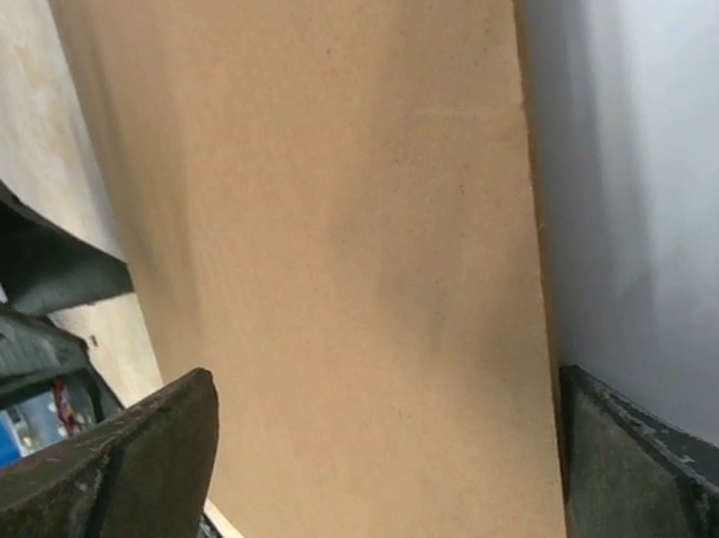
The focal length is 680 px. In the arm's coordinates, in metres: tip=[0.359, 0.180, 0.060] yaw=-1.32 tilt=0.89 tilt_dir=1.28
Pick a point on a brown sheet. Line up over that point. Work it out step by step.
Brown sheet: pixel (290, 42)
Going straight down, the gripper lands at: (477, 333)
Gap right in the image ≈ -0.075 m
Gap up in the image ≈ 0.063 m
Image right, in the arm's axes = (cos(yaw), sin(yaw)) = (cos(-1.32), sin(-1.32)) = (0.248, -0.969)
Image up, in the arm's axes = (-sin(yaw), cos(yaw)) = (0.969, 0.248)
Move = gap right * image right + gap up * image up = -0.075 * (0.248, -0.969) + 0.063 * (0.969, 0.248) = (0.042, 0.088) m
New position = tip + move = (0.359, 0.180) + (0.042, 0.088) = (0.401, 0.268) m
Distance to move = sqrt(0.042^2 + 0.088^2) = 0.098 m
Lined up before the move (within 0.02 m)? 0.098 >= 0.02, so no
